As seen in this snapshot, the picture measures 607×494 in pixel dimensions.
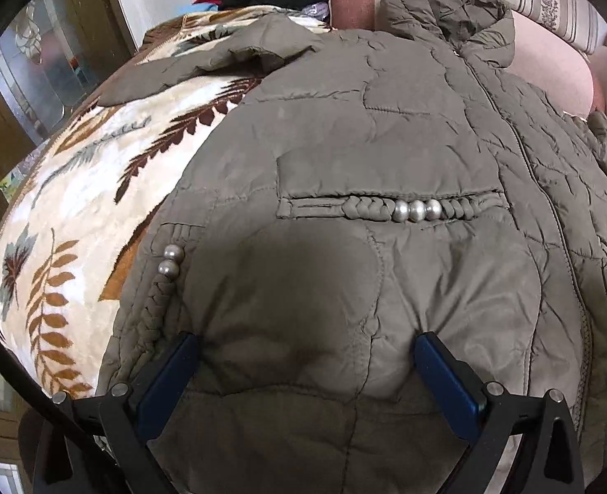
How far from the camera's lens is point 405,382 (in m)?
0.082

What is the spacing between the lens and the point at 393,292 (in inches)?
4.02

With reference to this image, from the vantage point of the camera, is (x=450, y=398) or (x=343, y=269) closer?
(x=450, y=398)

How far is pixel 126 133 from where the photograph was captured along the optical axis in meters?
0.235

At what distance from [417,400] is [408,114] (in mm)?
187

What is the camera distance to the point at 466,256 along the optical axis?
10.4 cm

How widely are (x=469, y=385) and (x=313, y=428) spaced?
0.056 meters

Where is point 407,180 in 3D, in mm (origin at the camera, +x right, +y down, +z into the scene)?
(56, -37, 127)

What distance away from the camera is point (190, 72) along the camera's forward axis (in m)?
0.262

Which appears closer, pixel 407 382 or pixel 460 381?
pixel 460 381

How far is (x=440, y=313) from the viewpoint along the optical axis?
0.310ft

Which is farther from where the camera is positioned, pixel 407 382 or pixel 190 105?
pixel 190 105

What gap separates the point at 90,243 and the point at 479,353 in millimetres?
264

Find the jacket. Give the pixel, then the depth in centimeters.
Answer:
[392, 149], 14.1 centimeters

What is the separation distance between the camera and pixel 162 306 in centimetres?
10.5

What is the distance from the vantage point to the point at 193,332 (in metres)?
0.097

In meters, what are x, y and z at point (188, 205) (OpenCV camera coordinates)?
(-0.066, -0.024, 0.134)

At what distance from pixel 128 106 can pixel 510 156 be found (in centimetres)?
48.7
